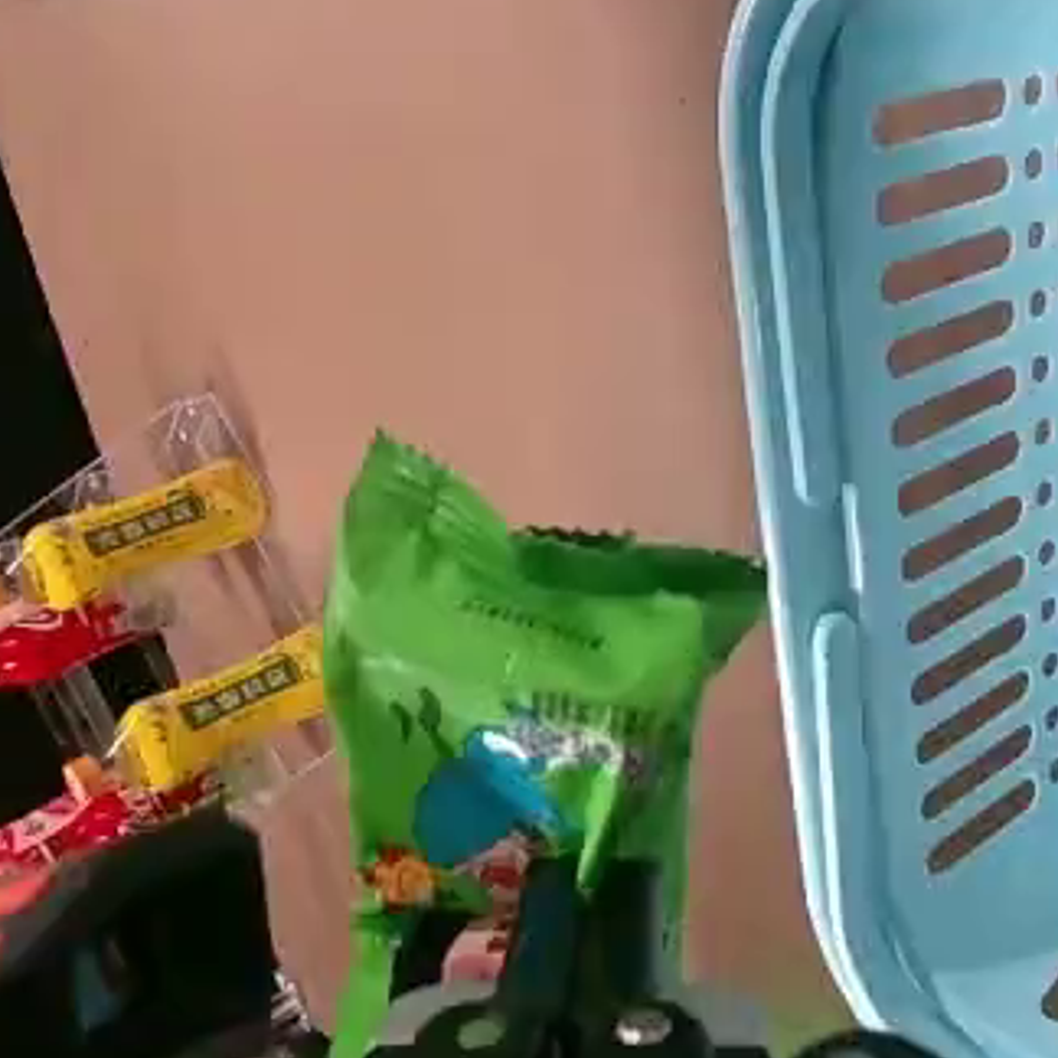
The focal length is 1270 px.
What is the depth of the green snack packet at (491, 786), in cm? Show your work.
Physical size ~ 4.4 cm
Edges: (342, 747), (683, 838)
Apparent size = sqrt((683 - 342)**2 + (838 - 747)**2) = 353 px
Distance from the camera = focal length * physical size / apparent size = 1270 * 4.4 / 353 = 15.8 cm
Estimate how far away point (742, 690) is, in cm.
64.7
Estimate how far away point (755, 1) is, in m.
0.267
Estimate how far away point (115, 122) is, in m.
0.988
